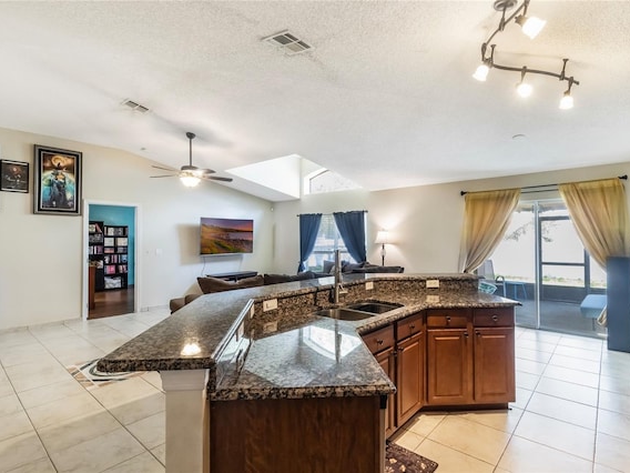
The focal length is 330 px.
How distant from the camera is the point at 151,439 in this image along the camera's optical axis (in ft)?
7.77

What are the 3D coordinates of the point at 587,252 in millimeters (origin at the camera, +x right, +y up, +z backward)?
(3973, -231, -4738)

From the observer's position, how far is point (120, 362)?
3.40 ft

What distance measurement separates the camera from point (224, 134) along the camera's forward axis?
4.69 m

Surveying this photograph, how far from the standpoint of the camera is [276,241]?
884 cm

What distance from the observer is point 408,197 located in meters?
6.39

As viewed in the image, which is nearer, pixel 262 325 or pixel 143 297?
pixel 262 325

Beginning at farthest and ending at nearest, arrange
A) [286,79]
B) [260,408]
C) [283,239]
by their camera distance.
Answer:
[283,239]
[286,79]
[260,408]

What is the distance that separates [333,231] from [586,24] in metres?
5.96

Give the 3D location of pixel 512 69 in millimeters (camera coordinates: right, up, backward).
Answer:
(1466, 1237, -2407)

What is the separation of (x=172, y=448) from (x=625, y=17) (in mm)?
3325

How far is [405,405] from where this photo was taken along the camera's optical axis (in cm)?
236

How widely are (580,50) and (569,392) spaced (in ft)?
9.54

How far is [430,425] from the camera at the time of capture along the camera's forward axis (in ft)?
8.13

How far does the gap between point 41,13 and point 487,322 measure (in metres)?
4.15

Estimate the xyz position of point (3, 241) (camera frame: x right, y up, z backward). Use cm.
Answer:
(-465, -7, -492)

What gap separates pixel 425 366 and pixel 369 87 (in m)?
2.56

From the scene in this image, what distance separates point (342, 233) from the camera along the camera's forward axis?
7.33 m

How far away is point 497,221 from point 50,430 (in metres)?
5.97

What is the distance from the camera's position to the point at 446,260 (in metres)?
5.92

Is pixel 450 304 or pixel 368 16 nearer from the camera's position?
pixel 368 16

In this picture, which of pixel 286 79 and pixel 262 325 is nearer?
pixel 262 325

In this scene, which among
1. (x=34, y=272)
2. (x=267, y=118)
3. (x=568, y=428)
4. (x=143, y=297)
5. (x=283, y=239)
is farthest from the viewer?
(x=283, y=239)
